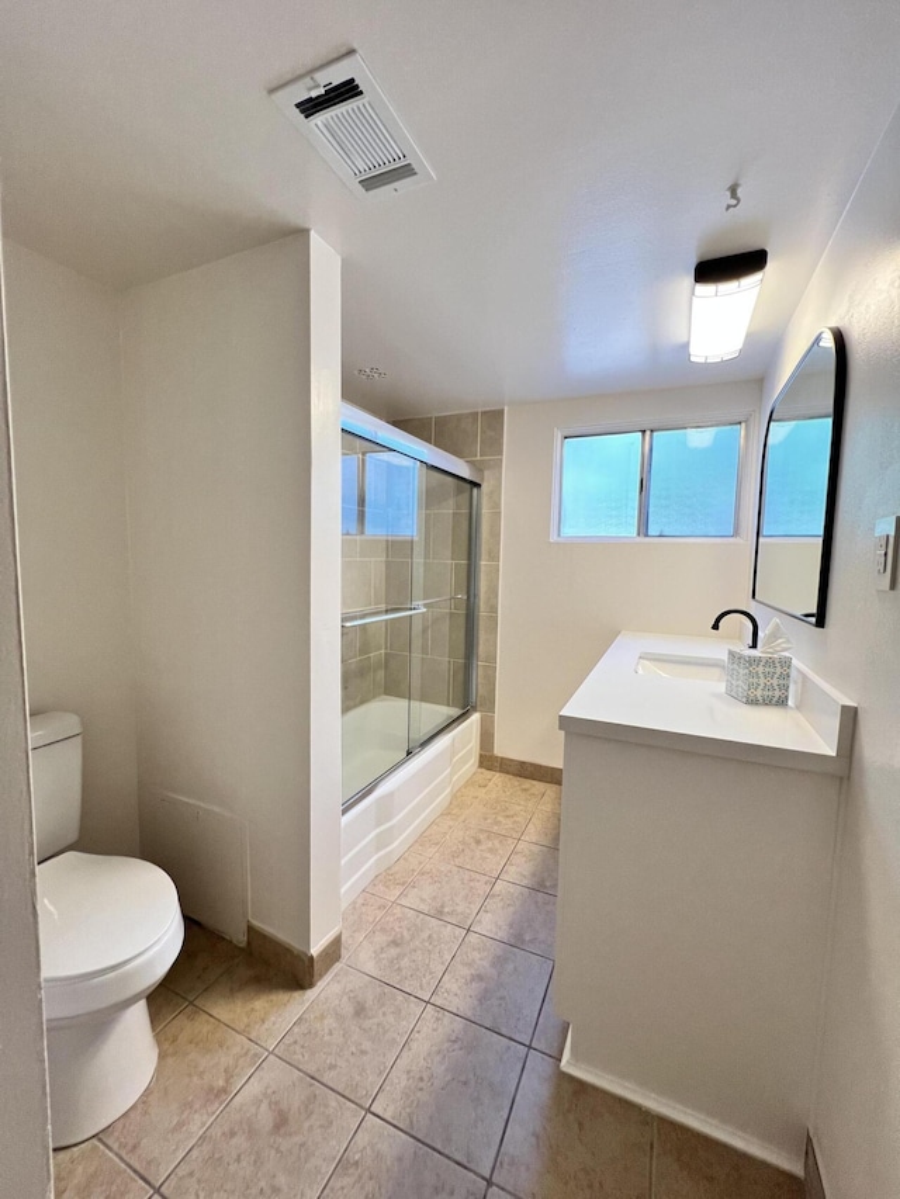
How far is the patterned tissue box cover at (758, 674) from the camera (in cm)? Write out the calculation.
Edge pixels: (725, 678), (791, 678)
Actual size: about 19.1 cm
Apparent size = 791 - 725 = 66 px
Focal length: about 490 px
Depth = focal length * actual size / apparent size = 490 * 19.1 / 66 = 141.8 cm
